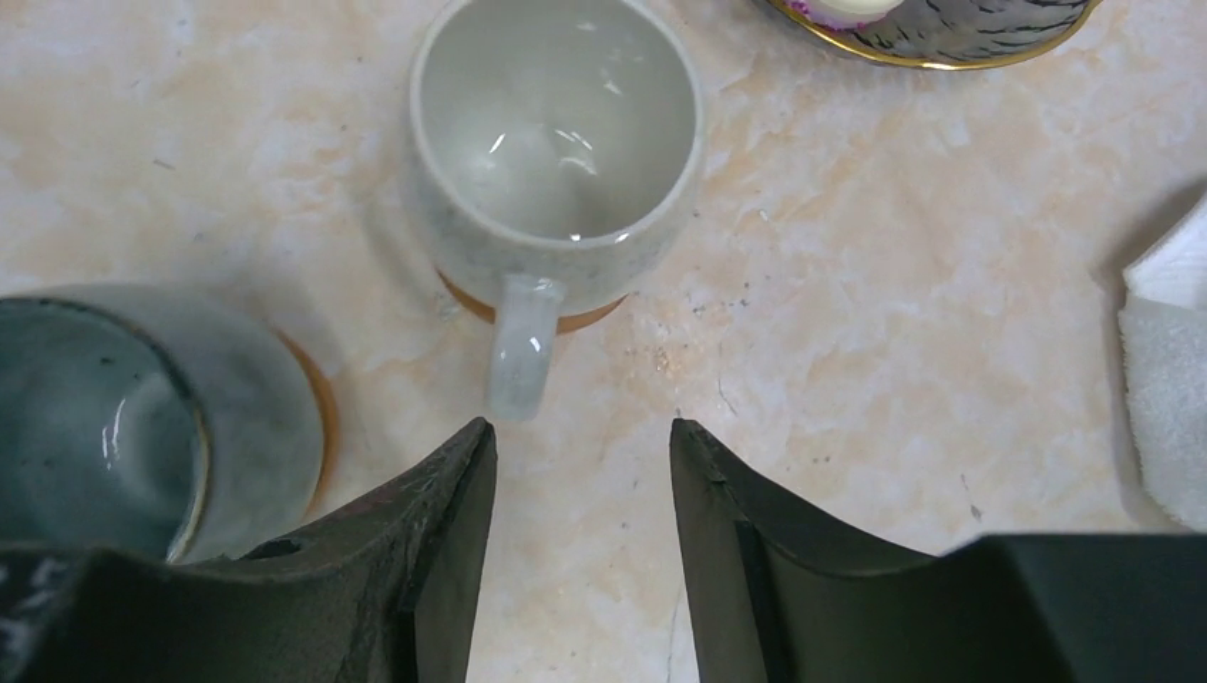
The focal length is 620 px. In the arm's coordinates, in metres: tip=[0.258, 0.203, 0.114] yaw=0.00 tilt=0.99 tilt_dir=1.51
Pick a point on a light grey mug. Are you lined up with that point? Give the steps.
Light grey mug: at (178, 383)
Where the gripper would land, going straight down: (565, 425)
Offset right in the picture ≈ -0.096 m
Offset up in the picture ≈ 0.010 m
Picture right, in the arm's axes = (cos(yaw), sin(yaw)) = (cos(0.00), sin(0.00)) = (1.000, 0.000)
Picture up, in the arm's axes = (-sin(yaw), cos(yaw)) = (0.000, 1.000)
Move = offset right * picture right + offset up * picture up = -0.096 * (1.000, 0.000) + 0.010 * (0.000, 1.000) = (-0.096, 0.010) m
Target = tip + move = (0.258, 0.203) + (-0.096, 0.010) = (0.162, 0.213) m
Length of the move = sqrt((-0.096)^2 + 0.010^2) = 0.097 m
Lined up (within 0.02 m)? 0.097 >= 0.02, so no
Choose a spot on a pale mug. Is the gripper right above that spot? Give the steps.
Pale mug: at (560, 110)
Where the gripper would land, going straight down: (565, 425)
Offset right in the picture ≈ -0.006 m
Offset up in the picture ≈ 0.101 m
Picture right, in the arm's axes = (cos(yaw), sin(yaw)) = (cos(0.00), sin(0.00)) = (1.000, 0.000)
Picture up, in the arm's axes = (-sin(yaw), cos(yaw)) = (0.000, 1.000)
Move = offset right * picture right + offset up * picture up = -0.006 * (1.000, 0.000) + 0.101 * (0.000, 1.000) = (-0.006, 0.101) m
Target = tip + move = (0.258, 0.203) + (-0.006, 0.101) = (0.252, 0.304) m
Length of the move = sqrt((-0.006)^2 + 0.101^2) = 0.101 m
Lined up (within 0.02 m)? 0.101 >= 0.02, so no
